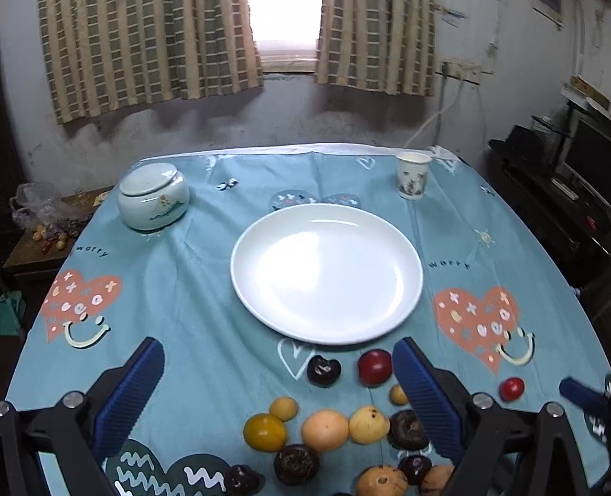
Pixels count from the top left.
Q1. Depth check: which is nearer the camera, the surface at <459, 251> or the surface at <232, 124>?
A1. The surface at <459, 251> is nearer.

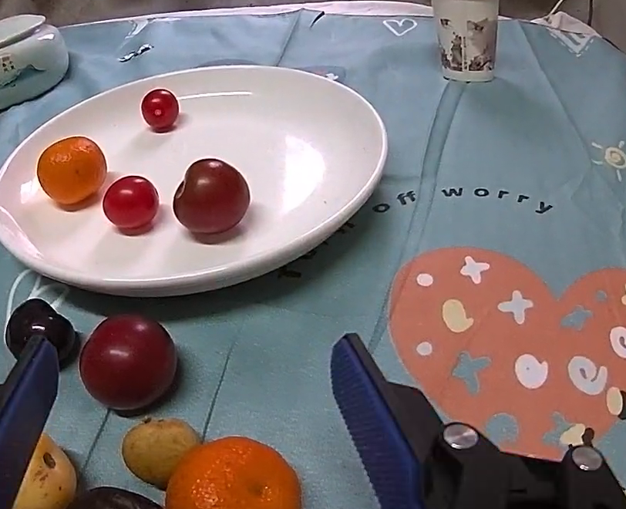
Q2. Depth check: which is nearer the camera, the surface at <333, 146> or the surface at <47, 306>?
A2. The surface at <47, 306> is nearer.

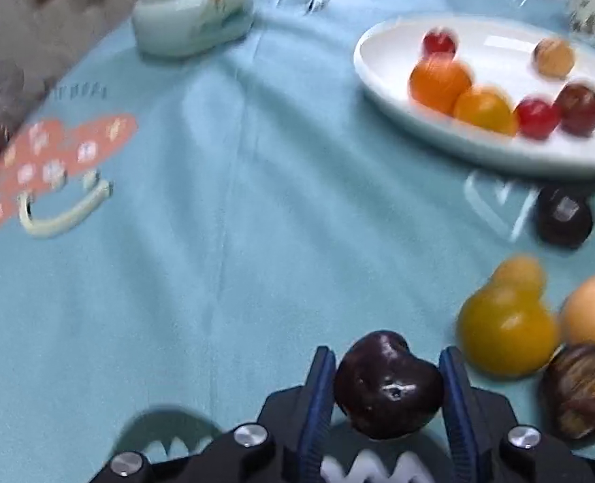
Q3. Depth check: which is nearer the camera, the surface at <243, 261> or the surface at <62, 422>?
A3. The surface at <62, 422> is nearer.

